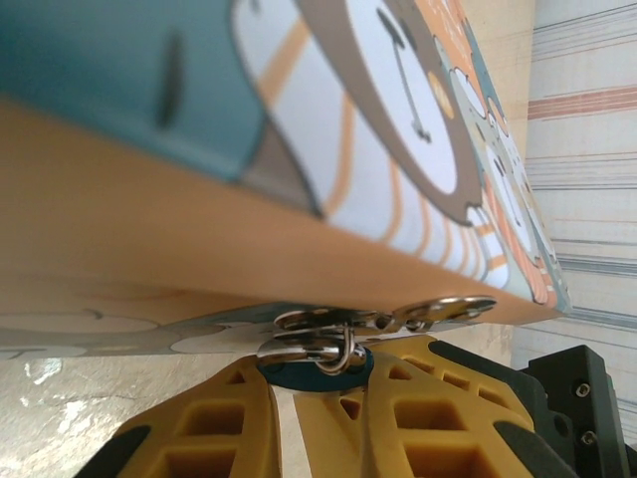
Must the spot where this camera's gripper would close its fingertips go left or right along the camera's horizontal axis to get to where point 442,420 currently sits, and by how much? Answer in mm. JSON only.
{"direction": "right", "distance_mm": 22}

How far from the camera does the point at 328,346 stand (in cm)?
8.0

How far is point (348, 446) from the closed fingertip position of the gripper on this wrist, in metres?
0.017

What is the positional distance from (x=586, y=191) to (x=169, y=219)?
64.6cm

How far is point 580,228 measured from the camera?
1.797ft

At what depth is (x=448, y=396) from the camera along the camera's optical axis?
0.235ft

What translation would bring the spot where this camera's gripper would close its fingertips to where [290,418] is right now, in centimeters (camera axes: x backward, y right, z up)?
(-10.3, -1.5, -5.6)

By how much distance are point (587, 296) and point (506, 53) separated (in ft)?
1.160

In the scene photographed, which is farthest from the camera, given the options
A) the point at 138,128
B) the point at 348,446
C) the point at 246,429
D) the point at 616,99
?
the point at 616,99

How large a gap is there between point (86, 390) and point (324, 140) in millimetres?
122

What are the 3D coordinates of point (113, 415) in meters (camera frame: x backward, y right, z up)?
(-0.128, -0.066, -0.058)

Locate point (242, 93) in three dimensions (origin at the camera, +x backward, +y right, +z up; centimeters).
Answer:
(-3.4, -0.6, 1.3)

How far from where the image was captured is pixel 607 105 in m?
0.526

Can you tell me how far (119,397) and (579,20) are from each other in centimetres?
70.1

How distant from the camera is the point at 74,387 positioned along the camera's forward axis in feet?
0.386

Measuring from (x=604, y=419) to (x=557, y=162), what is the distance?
0.543 m

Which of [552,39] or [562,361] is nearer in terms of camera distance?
[562,361]

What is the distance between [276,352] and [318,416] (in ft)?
0.103

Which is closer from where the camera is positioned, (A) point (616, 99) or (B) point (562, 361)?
(B) point (562, 361)

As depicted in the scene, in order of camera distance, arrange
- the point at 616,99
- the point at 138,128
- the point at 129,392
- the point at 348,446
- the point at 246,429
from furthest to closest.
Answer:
the point at 616,99, the point at 129,392, the point at 348,446, the point at 246,429, the point at 138,128

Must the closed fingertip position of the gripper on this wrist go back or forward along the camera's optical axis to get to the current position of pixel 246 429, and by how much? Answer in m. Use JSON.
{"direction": "back", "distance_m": 0.030}

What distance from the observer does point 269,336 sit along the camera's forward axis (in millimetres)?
94

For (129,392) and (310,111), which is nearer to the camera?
(310,111)

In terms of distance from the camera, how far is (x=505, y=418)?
6.4cm

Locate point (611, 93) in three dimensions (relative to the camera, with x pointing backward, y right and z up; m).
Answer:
(-0.523, 0.401, 0.197)

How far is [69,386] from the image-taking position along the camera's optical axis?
4.59 inches

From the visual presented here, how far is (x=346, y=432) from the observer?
9.5 centimetres
